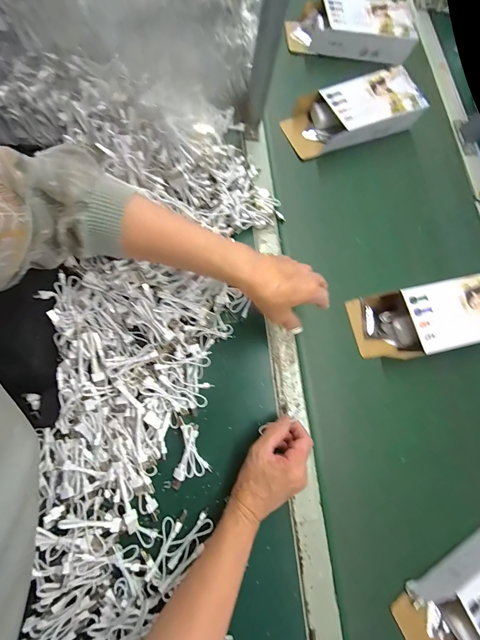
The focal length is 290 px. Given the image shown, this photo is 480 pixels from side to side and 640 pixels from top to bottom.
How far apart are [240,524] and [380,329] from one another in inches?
13.62

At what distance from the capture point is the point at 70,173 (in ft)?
0.748

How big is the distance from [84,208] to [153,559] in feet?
1.267

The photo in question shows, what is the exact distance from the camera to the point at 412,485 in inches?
18.56

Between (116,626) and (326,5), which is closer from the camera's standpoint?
(116,626)

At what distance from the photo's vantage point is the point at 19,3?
0.343 meters

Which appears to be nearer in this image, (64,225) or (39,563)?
(64,225)

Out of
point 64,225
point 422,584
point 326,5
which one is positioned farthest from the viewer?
point 326,5

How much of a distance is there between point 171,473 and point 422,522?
388 mm

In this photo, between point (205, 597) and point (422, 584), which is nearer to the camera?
point (205, 597)

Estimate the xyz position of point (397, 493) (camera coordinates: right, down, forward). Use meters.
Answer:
(0.259, 0.287, 0.472)

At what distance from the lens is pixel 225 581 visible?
0.913 feet

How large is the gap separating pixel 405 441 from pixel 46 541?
1.793 feet

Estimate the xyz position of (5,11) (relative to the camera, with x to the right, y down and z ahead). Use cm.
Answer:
(-28.3, -37.3, 34.6)

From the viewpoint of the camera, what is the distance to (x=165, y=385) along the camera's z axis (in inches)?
14.59

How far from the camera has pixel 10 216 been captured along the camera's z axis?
0.216 metres

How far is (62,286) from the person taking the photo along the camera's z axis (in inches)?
14.55

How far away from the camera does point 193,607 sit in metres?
0.266

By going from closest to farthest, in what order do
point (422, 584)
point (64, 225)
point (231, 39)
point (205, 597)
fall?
point (64, 225) < point (205, 597) < point (422, 584) < point (231, 39)

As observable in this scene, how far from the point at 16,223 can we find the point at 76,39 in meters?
0.354

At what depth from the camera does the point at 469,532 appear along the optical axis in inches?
15.79

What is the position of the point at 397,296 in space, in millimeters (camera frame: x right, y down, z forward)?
(249, -37, 452)

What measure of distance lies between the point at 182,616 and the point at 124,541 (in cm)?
11.1
